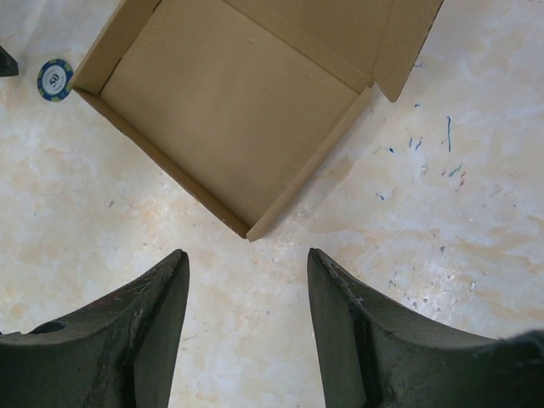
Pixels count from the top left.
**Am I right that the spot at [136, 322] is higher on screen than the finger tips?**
No.

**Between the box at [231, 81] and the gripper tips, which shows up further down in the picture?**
The gripper tips are further down in the picture.

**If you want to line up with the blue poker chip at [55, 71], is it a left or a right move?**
To center on the blue poker chip at [55, 71], the arm must translate left.

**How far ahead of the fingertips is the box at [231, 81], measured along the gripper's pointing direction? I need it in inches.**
Only counting the approach direction, the box at [231, 81] is forward of the fingertip plane by 7.3 inches.

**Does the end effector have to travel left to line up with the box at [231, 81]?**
Yes

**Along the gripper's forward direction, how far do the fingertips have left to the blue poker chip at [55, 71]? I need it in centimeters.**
The gripper's remaining advance to be level with the blue poker chip at [55, 71] is 23.6 centimeters.

